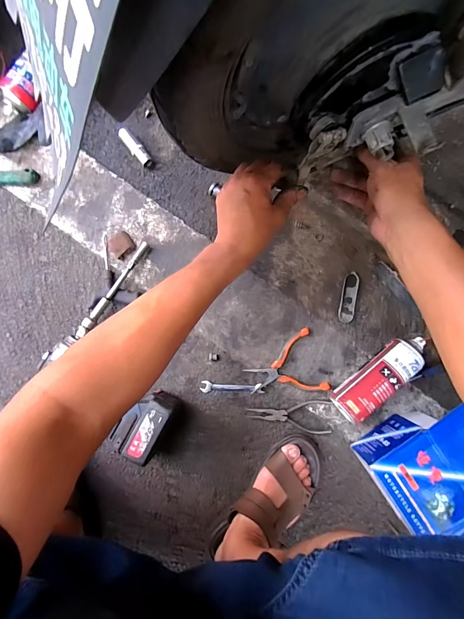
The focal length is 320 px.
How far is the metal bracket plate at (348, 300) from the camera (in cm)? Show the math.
Opposite edges: (353, 271), (345, 323)
Real size parallel to the image plane ≈ 10.0 cm
Size in pixels = sqrt((353 - 345)^2 + (323 - 271)^2) = 53 px
Distance from the camera = focal length * real size / size in pixels = 320 * 10.0 / 53 = 60.4 cm
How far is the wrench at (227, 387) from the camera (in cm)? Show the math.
Opposite edges: (199, 387), (262, 387)
Real size parallel to the image plane ≈ 11.9 cm
Size in pixels = 262 - 199 = 63 px
Distance from the camera = focal length * real size / size in pixels = 320 * 11.9 / 63 = 60.4 cm
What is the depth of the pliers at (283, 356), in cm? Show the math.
Opposite edges: (243, 370), (331, 389)
Real size parallel to the image plane ≈ 16.6 cm
Size in pixels = sqrt((331 - 243)^2 + (389 - 370)^2) = 90 px
Distance from the camera = focal length * real size / size in pixels = 320 * 16.6 / 90 = 59.0 cm
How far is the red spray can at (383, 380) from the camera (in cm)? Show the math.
Opposite edges: (340, 412), (425, 341)
Real size parallel to the image plane ≈ 19.6 cm
Size in pixels = sqrt((425 - 340)^2 + (412 - 341)^2) = 111 px
Distance from the camera = focal length * real size / size in pixels = 320 * 19.6 / 111 = 56.5 cm
